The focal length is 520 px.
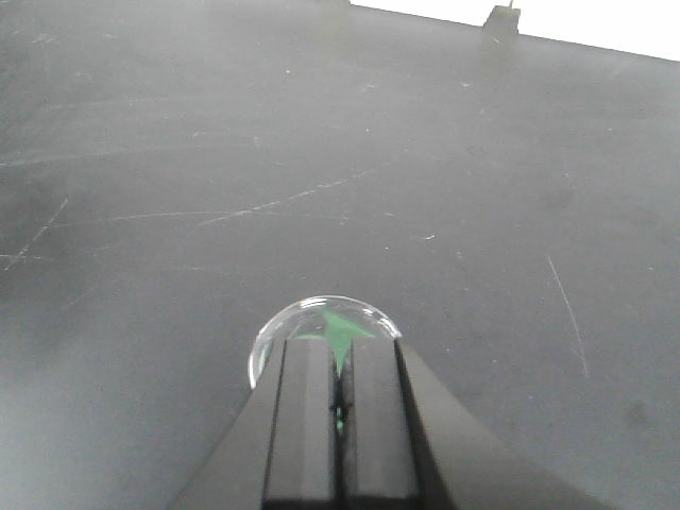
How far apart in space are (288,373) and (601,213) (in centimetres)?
25.0

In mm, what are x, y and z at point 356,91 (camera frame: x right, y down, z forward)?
(12, -107, 384)

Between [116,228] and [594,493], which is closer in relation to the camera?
[594,493]

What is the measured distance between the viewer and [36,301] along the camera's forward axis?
255 millimetres

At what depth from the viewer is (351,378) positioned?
0.329 feet

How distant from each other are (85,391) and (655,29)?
44.5 cm

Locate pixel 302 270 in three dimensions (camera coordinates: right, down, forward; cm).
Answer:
(-1.9, 1.6, 26.5)

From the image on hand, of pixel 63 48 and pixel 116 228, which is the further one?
pixel 63 48

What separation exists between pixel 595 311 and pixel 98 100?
13.57 inches

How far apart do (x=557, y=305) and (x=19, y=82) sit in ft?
1.308

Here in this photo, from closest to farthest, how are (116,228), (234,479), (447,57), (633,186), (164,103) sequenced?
(234,479) → (116,228) → (633,186) → (164,103) → (447,57)

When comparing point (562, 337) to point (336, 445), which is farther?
point (562, 337)

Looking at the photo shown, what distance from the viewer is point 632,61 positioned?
1.360 feet

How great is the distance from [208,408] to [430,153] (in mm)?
202

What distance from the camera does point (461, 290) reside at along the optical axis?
256mm

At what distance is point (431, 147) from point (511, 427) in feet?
0.605

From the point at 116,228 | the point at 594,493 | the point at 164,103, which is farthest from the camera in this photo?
the point at 164,103

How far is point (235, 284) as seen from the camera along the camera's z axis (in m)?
0.259

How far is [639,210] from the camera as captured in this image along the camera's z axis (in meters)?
0.294

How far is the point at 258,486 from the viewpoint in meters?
0.070

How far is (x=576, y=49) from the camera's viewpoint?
427 millimetres

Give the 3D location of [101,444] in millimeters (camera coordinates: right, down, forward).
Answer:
(-93, 80, 206)

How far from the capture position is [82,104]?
374mm
